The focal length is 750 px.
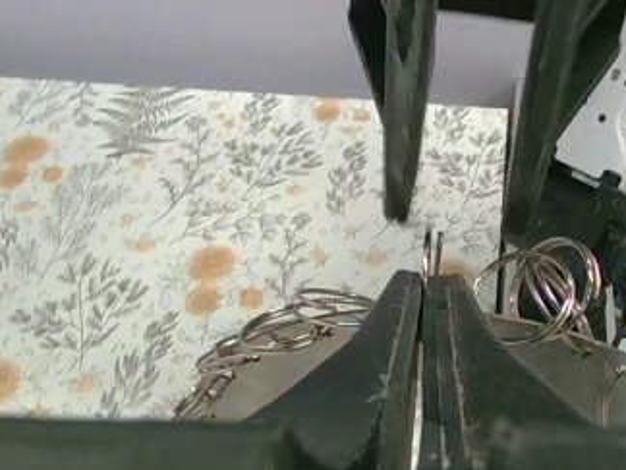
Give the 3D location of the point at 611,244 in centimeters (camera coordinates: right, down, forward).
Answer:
(19.7, 0.7, 47.5)

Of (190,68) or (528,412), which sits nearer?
(528,412)

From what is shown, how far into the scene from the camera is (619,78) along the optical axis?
45.4 centimetres

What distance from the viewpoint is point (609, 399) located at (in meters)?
0.52

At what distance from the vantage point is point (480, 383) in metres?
0.09

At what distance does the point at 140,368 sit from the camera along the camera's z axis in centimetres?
59.4

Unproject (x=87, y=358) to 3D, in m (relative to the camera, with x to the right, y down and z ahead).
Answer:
(-0.167, 0.093, 0.606)

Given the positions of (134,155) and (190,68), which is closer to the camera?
(134,155)

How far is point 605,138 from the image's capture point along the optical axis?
0.46m

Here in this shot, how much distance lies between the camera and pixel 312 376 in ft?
0.31

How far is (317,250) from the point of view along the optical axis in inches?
25.99

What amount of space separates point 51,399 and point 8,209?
225mm

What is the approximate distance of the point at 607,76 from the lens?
457mm

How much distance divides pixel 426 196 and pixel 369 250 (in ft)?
0.27

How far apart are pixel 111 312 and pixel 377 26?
1.726 feet

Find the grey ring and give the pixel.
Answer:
(584, 275)

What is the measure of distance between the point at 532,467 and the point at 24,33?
97.2cm

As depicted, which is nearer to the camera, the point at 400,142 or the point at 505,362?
the point at 505,362
